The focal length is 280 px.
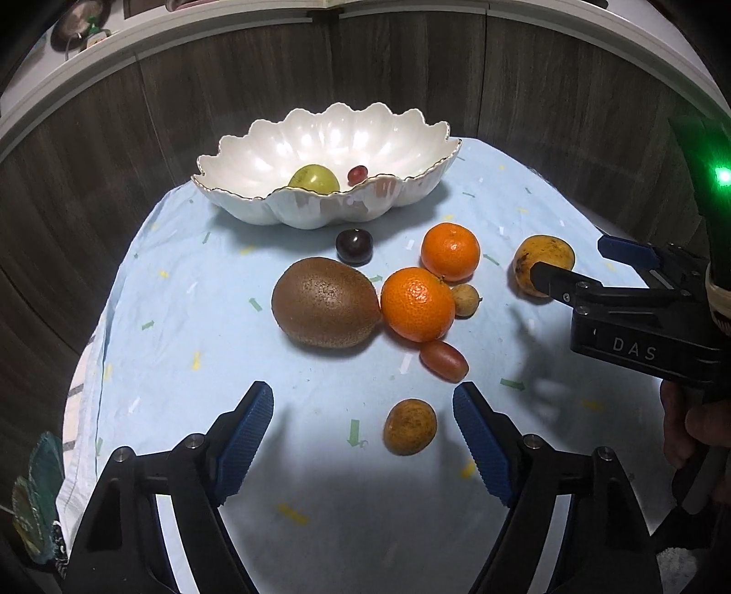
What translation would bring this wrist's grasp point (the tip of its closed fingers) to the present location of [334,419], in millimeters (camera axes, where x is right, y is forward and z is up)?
(-15, 14, -24)

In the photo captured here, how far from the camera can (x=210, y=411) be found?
5.72 inches

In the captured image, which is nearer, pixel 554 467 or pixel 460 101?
pixel 554 467

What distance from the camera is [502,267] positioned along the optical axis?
0.692 feet

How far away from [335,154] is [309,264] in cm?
27.2

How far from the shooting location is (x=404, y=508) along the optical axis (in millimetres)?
112

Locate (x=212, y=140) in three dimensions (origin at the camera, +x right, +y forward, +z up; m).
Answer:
(-0.293, 0.418, 0.335)

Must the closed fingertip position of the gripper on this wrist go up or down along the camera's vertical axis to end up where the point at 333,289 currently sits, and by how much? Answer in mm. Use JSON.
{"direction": "up", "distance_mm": 46}

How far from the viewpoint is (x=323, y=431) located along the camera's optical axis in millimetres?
140

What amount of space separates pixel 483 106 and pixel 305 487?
1.918 feet

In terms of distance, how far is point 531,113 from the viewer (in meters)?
0.324

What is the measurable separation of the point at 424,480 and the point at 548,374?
103 millimetres

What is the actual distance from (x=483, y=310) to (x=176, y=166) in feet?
1.813

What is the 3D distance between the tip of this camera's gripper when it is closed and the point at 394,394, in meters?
0.031

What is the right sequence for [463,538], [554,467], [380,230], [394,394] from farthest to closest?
[380,230] → [394,394] → [463,538] → [554,467]

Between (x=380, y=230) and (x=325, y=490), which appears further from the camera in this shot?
(x=380, y=230)

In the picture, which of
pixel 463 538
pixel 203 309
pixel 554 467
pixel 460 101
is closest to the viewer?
pixel 554 467

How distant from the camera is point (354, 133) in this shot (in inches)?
13.52

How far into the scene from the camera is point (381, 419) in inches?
5.64

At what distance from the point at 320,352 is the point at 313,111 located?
2.119ft

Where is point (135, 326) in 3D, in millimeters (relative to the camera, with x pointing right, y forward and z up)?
(-196, 184, -13)

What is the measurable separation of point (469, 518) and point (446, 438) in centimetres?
4.8

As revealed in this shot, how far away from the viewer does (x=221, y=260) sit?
9.03 inches

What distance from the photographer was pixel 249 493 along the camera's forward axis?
0.116 meters

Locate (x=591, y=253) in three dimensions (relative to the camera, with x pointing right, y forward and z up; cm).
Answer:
(24.0, 21.6, 6.0)

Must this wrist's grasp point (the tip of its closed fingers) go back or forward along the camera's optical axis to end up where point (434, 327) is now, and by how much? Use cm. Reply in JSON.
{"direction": "forward", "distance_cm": 2.0}
